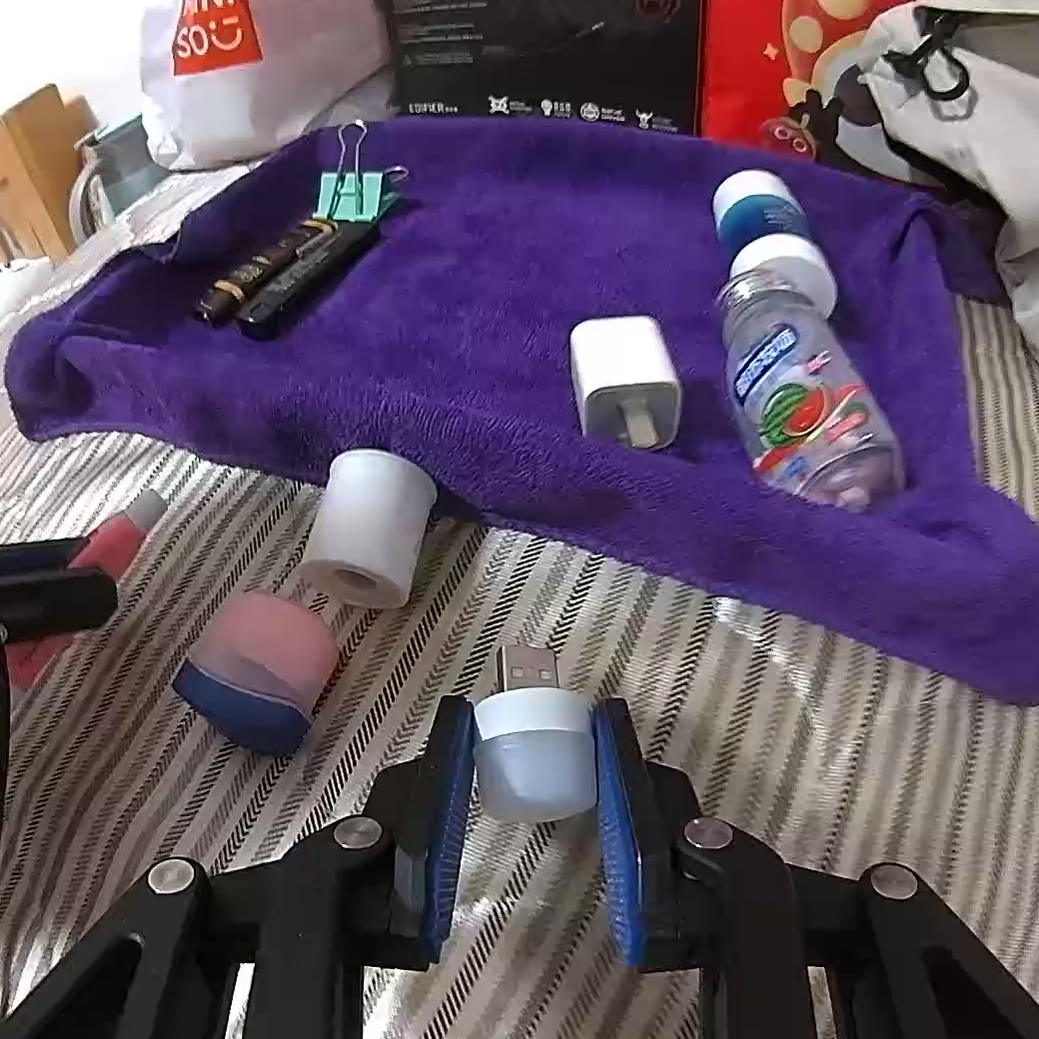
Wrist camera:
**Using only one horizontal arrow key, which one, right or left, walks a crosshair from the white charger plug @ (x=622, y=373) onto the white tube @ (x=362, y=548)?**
left

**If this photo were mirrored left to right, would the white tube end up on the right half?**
yes

